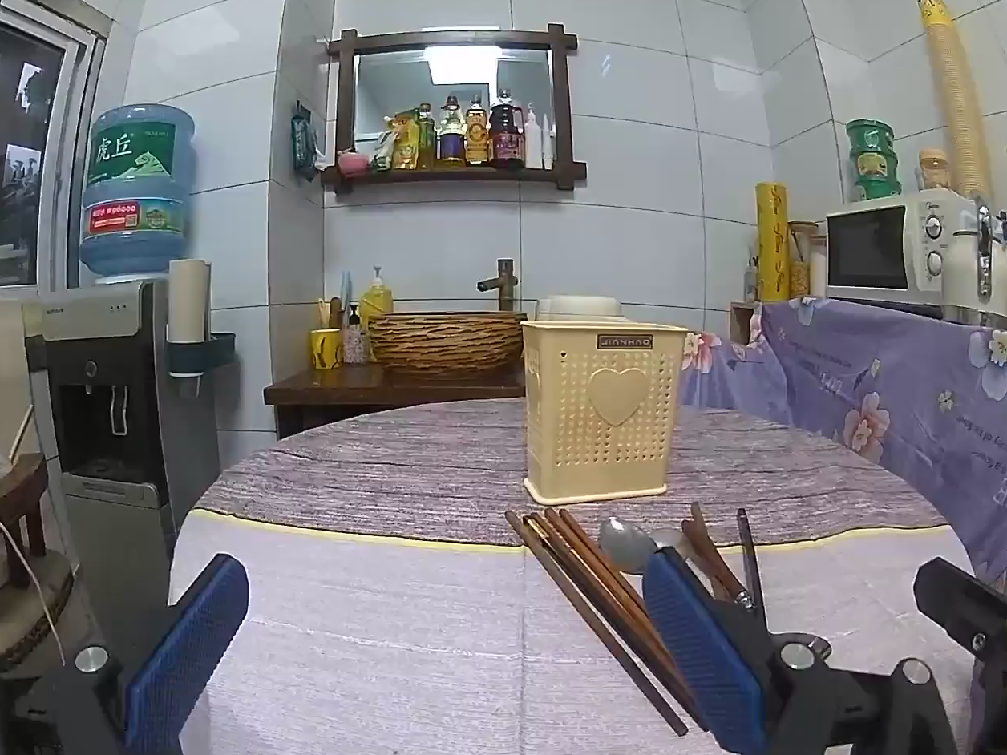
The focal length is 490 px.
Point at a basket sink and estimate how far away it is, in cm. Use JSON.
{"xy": [444, 345], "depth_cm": 103.8}
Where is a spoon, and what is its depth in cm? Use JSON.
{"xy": [624, 544], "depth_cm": 31.7}
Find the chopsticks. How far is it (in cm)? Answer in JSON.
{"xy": [593, 596], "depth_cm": 27.9}
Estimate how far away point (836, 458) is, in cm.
47.2
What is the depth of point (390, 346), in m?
1.083
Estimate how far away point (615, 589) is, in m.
0.284
